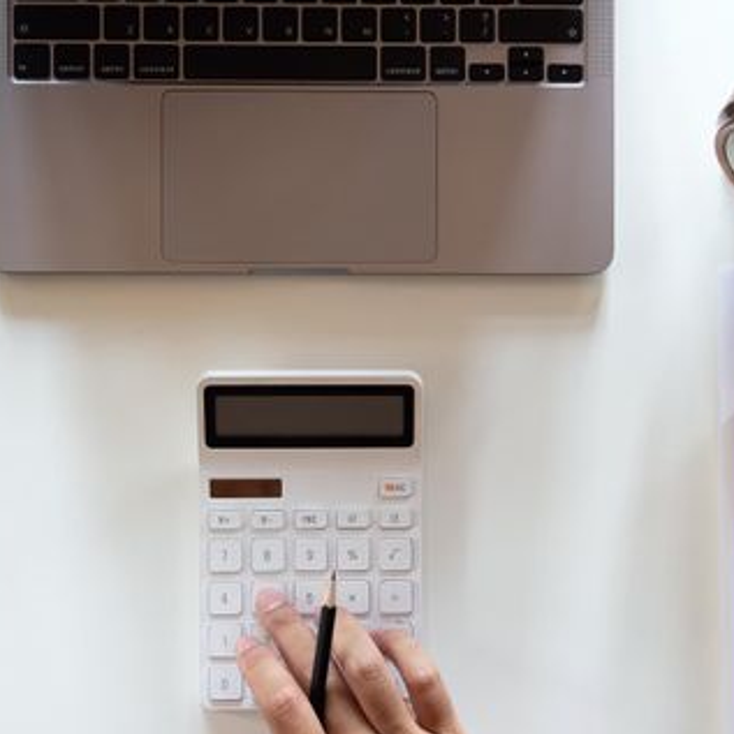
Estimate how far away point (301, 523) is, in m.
0.553
